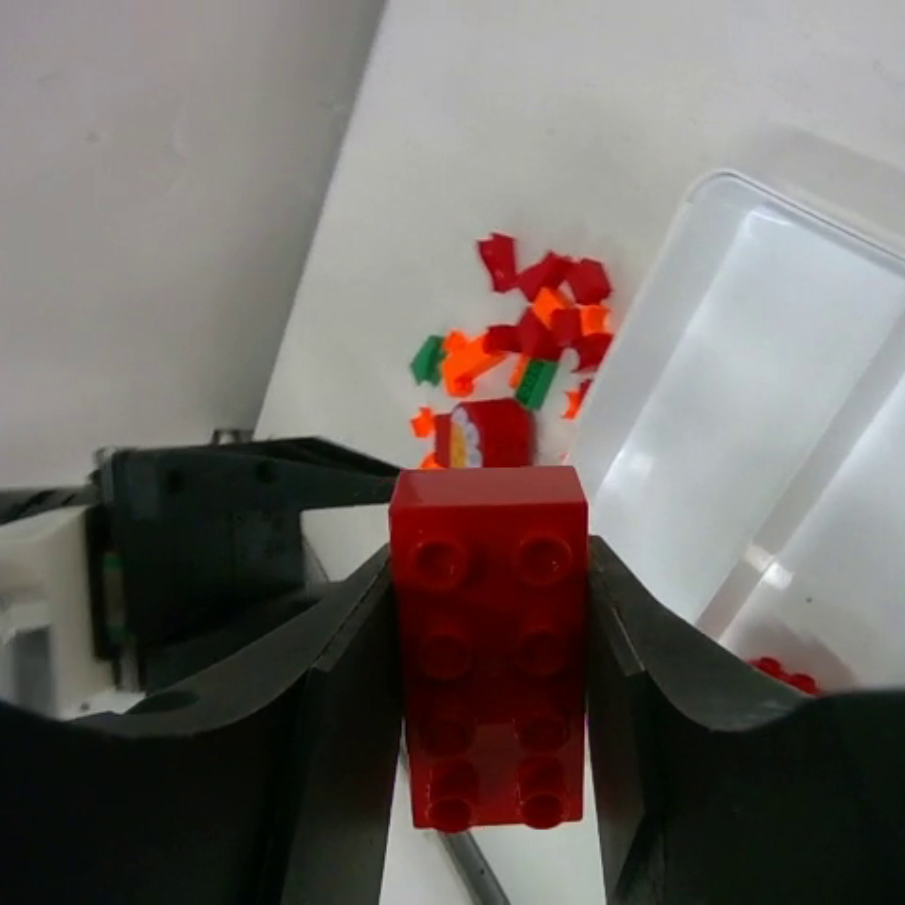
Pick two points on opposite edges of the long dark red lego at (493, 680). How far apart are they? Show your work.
Actual size ≈ 6.2 cm
Opposite edges: (486, 468), (499, 825)
Size in the image = √((499 - 486)² + (825 - 468)²) = 357 px
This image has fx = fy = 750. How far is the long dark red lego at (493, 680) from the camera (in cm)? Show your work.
Distance = focal length × actual size / size in the image = 750 × 6.2 / 357 = 13.0 cm
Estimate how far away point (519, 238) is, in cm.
45.9
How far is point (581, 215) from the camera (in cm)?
41.9
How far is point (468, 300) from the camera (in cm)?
49.6
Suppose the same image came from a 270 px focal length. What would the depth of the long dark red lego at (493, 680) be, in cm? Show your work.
Distance = focal length × actual size / size in the image = 270 × 6.2 / 357 = 4.7 cm
